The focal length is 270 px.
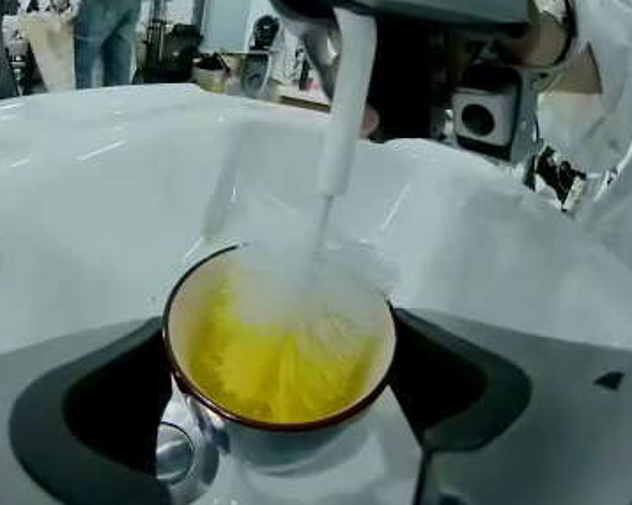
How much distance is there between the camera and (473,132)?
115 millimetres

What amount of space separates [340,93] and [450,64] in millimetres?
81

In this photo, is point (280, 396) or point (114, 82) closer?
point (280, 396)

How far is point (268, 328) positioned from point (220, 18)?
425.2 cm

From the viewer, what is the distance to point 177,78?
7.941 feet

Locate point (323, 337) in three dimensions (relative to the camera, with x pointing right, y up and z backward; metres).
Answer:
(0.003, -0.035, -0.112)

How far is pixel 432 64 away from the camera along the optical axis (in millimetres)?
101

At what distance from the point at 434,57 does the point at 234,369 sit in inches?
6.45

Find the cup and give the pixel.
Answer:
(280, 447)

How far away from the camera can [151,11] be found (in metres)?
2.434

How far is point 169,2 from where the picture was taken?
244.6 centimetres

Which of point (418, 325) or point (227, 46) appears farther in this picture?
point (227, 46)

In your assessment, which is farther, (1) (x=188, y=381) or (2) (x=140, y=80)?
(2) (x=140, y=80)

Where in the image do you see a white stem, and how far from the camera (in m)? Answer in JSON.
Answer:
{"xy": [340, 94], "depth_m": 0.071}

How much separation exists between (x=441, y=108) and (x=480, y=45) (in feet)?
0.122

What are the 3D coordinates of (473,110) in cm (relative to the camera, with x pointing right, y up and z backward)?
(7.7, 6.2, -10.7)

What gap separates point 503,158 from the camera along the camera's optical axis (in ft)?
0.365

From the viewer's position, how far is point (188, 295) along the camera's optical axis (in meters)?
0.105

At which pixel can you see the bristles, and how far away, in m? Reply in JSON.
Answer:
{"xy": [298, 318], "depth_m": 0.112}

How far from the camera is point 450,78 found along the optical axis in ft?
0.360
